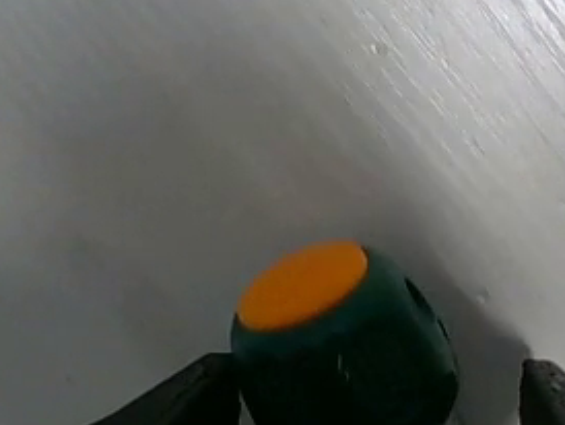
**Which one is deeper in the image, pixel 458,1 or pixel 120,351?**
Pixel 120,351

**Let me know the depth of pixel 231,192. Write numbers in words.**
One hundred forty-two millimetres

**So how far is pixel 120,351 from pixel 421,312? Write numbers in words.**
Fifty-nine millimetres

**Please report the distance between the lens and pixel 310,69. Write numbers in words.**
One hundred thirty-five millimetres

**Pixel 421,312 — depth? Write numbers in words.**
One hundred twenty-six millimetres

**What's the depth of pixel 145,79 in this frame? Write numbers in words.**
One hundred thirty-nine millimetres

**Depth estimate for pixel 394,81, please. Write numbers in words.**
One hundred thirty-four millimetres

